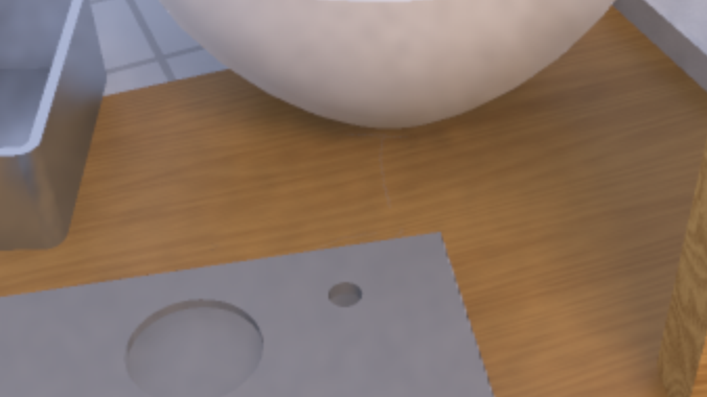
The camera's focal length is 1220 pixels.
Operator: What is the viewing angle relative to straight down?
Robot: About 48°
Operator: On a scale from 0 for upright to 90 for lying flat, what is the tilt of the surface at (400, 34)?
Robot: About 10°
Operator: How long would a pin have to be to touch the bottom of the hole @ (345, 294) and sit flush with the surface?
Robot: About 0.4 cm
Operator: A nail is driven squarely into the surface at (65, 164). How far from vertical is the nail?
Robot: About 90°
